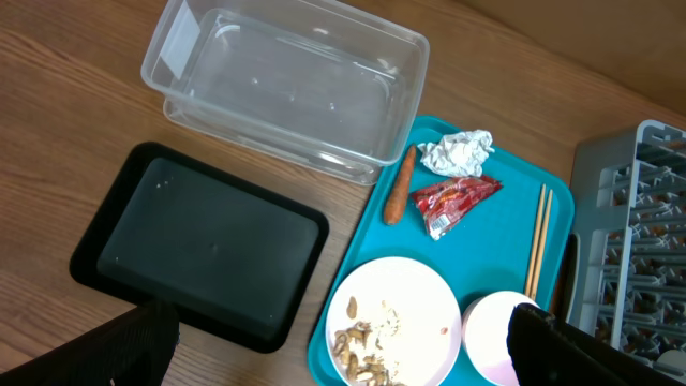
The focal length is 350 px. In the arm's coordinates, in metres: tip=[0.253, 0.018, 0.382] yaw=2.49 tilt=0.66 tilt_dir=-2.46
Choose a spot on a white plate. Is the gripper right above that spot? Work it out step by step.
White plate: pixel (397, 280)
Going straight down, the gripper lands at: (291, 271)
Error right in the image: about 0.145 m
Error up in the image: about -0.012 m
Image right, in the arm's axes = (cos(yaw), sin(yaw)) = (cos(2.49), sin(2.49)) = (-0.795, 0.606)
Image up, in the arm's axes = (-sin(yaw), cos(yaw)) = (-0.606, -0.795)
Move = error right * image right + error up * image up = 0.145 * (-0.795, 0.606) + (-0.012) * (-0.606, -0.795) = (-0.108, 0.097) m
New position = tip + move = (0.253, 0.018) + (-0.108, 0.097) = (0.145, 0.115) m
Length of the move = sqrt((-0.108)^2 + 0.097^2) = 0.145 m
Lined up (within 0.02 m)? 0.145 >= 0.02, so no
